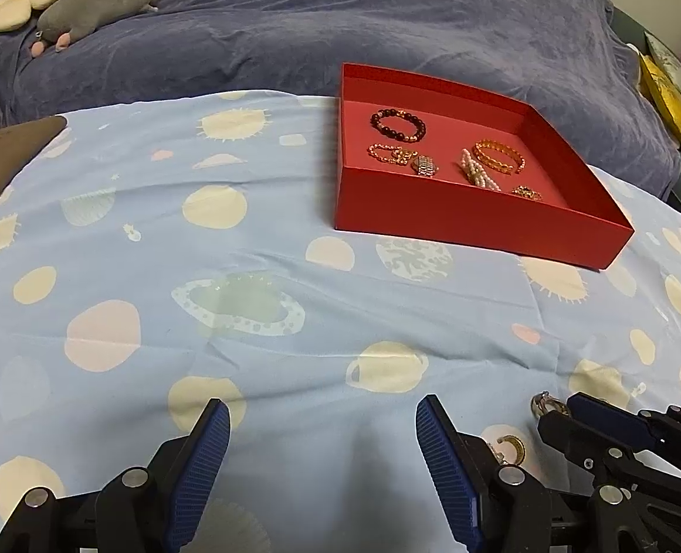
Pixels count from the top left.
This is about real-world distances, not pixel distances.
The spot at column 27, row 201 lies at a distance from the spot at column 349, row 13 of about 992 mm.
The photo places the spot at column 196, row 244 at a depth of 210 mm.
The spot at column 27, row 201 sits 219 mm from the camera.
